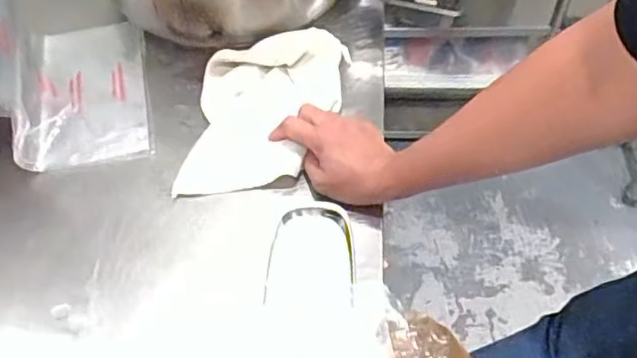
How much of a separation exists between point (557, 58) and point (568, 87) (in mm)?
23

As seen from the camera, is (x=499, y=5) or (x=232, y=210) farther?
(x=499, y=5)

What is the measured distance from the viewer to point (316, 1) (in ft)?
2.293

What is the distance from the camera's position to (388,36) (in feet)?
4.123

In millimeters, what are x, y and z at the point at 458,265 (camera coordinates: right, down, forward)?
(324, 200, 1383)

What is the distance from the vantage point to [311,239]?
51.3 cm

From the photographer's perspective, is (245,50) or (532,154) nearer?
(532,154)

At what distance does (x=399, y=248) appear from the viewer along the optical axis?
1.413 metres

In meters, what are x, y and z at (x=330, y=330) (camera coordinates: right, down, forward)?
(0.010, 0.131, 0.518)

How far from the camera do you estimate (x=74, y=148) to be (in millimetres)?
607

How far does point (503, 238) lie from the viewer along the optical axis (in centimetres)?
141.5

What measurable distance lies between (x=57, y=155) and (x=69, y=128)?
0.101ft

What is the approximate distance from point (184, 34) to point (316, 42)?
0.149m

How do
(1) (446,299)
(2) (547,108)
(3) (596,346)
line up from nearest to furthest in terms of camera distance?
(2) (547,108) → (3) (596,346) → (1) (446,299)

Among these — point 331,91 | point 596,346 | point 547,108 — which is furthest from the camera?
point 331,91

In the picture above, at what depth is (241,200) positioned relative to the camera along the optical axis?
58.3cm

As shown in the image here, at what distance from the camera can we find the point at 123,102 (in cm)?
64.8

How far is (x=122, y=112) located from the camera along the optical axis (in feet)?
2.091

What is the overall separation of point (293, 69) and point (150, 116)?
6.38 inches

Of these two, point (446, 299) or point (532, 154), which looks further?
point (446, 299)

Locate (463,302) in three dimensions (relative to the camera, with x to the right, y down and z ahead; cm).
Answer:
(31.9, 27.3, 131.9)

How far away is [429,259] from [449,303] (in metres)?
0.120

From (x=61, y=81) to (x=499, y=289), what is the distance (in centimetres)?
102.5
